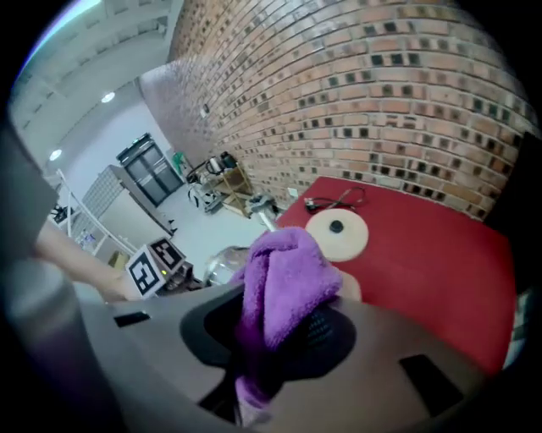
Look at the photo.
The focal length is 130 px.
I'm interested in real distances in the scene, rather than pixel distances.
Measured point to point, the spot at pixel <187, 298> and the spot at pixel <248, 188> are 1.7 meters apart.
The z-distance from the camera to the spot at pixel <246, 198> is 1.8 meters.
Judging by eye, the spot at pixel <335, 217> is 0.3 meters from the camera.
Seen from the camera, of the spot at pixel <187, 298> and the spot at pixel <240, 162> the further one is the spot at pixel <240, 162>.
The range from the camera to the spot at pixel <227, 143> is 1.3 meters.
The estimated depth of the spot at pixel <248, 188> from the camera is 1.7 meters.
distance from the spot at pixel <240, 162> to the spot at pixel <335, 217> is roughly 1.4 meters
